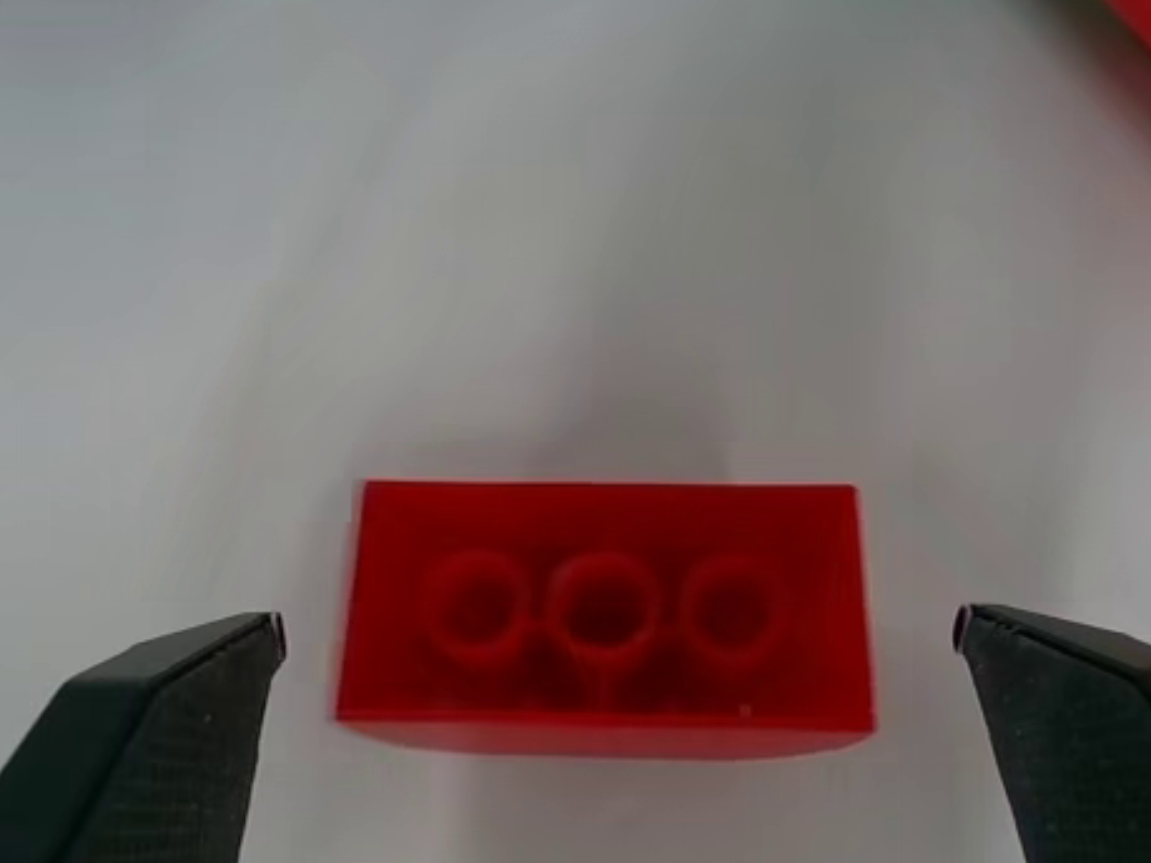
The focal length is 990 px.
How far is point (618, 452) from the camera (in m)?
0.158
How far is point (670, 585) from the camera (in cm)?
12.0
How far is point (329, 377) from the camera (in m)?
0.170
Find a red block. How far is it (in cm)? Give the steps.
Pixel: (527, 618)
Edges: (350, 617), (867, 624)
Size in the image = sqrt((867 - 350)**2 + (624 - 617)**2) = 517 px
Actual size ~ 6.4 cm
Depth = focal length * actual size / size in the image = 990 * 6.4 / 517 = 12.3 cm
